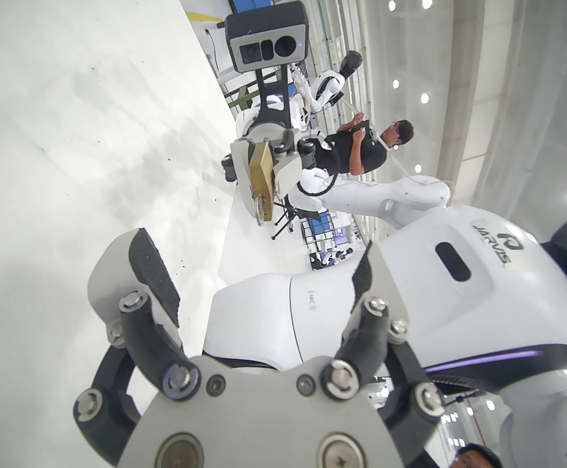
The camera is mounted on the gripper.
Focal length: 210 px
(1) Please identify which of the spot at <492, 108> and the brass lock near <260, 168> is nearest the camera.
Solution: The brass lock near <260, 168>.
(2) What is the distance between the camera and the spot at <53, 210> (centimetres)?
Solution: 14.1 centimetres.
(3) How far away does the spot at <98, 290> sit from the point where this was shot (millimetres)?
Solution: 74 millimetres.
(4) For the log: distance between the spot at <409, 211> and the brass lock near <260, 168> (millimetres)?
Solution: 495 millimetres.
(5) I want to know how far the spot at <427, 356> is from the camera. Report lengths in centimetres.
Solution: 28.6 centimetres.
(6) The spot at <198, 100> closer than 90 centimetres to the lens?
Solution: Yes.
